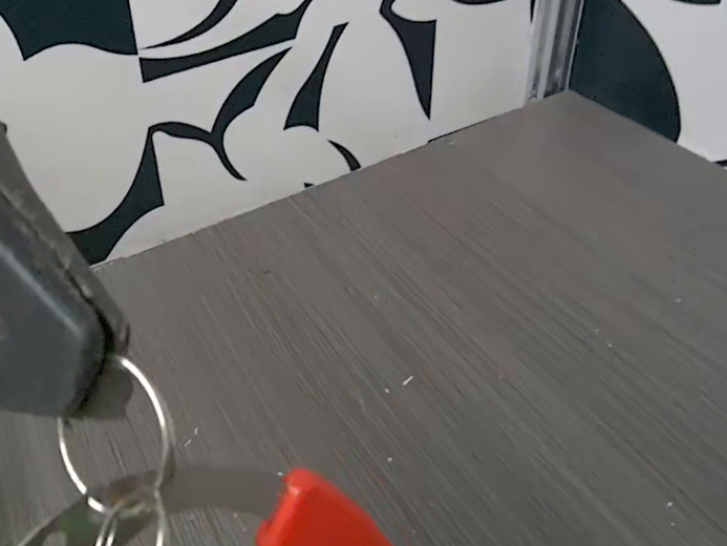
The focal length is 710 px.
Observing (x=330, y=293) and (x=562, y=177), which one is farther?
(x=562, y=177)

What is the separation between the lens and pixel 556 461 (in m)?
0.515

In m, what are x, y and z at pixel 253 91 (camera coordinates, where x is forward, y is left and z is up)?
(0.724, 0.117, 0.176)

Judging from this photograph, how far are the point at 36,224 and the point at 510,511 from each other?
426 mm

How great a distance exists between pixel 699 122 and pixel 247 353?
0.506m

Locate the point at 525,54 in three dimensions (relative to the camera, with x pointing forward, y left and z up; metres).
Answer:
(0.902, -0.172, 0.240)

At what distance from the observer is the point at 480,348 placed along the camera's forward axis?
58.3 cm

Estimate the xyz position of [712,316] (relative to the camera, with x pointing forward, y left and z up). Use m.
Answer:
(0.618, -0.238, -0.027)

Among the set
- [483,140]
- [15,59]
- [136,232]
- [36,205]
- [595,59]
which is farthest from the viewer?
[595,59]

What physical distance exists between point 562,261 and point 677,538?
0.232m

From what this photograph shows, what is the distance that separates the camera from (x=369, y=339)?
1.918ft

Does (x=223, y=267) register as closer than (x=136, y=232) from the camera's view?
Yes

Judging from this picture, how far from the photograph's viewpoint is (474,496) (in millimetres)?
490

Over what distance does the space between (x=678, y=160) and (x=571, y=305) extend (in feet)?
0.761

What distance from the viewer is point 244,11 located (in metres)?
0.670

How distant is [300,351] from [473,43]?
1.447ft

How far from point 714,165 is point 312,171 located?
370mm

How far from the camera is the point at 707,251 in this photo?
2.217ft

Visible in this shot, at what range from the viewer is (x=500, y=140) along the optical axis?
2.625 ft

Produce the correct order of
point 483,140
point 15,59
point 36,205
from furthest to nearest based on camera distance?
point 483,140
point 15,59
point 36,205

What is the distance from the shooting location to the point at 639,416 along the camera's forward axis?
54.6 centimetres

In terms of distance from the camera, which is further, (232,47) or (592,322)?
(232,47)

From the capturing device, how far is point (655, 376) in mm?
574
